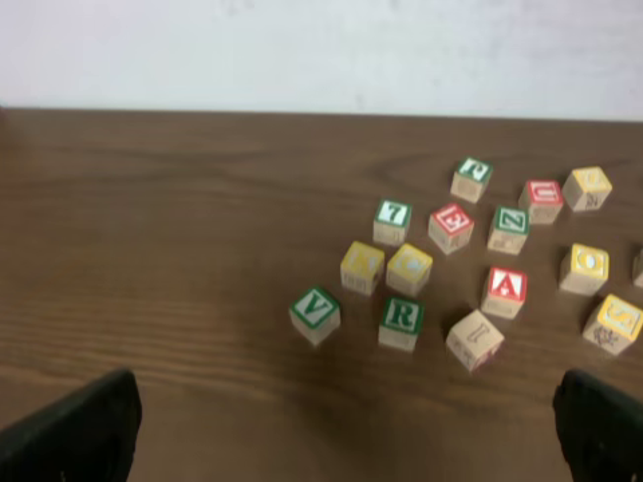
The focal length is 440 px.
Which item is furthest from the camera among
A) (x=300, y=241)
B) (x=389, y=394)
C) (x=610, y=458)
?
(x=300, y=241)

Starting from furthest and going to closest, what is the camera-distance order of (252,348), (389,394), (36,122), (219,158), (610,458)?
(36,122) → (219,158) → (252,348) → (389,394) → (610,458)

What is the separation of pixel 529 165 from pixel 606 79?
12.9 cm

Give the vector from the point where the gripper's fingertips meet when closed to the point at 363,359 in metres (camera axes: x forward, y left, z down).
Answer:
(0.257, -0.031, 0.062)

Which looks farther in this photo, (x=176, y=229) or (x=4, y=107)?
(x=4, y=107)

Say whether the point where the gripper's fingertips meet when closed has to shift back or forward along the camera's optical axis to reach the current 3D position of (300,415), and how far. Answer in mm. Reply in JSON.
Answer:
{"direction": "forward", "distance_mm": 234}

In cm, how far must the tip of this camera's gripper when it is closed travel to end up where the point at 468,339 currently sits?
25.5

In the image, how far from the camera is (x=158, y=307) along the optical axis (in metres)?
0.395

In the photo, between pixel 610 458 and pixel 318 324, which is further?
pixel 318 324

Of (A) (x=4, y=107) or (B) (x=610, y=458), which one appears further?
(A) (x=4, y=107)

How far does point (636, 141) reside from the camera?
0.478 meters

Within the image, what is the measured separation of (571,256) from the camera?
1.181 ft

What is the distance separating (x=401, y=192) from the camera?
0.456 metres

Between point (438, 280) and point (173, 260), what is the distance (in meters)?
0.251

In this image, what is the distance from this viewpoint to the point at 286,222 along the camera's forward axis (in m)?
0.443

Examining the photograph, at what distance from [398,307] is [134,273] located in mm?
250

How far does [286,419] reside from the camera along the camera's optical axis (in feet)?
1.079

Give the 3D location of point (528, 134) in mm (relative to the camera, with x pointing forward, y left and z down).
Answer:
(496, -242, -125)

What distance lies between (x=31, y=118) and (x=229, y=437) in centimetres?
50.1

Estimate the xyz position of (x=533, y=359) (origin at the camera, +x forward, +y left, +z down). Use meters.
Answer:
(0.340, -0.171, 0.095)

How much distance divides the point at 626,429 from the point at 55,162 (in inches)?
23.34

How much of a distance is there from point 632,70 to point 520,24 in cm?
14.1

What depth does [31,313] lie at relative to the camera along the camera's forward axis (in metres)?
0.401

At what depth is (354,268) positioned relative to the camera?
36.8 cm

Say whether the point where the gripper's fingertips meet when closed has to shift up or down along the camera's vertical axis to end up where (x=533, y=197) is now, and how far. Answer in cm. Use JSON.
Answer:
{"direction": "up", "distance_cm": 7.5}

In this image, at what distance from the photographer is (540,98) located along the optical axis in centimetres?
49.2

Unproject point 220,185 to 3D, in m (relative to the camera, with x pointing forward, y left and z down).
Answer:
(0.481, 0.110, -0.061)
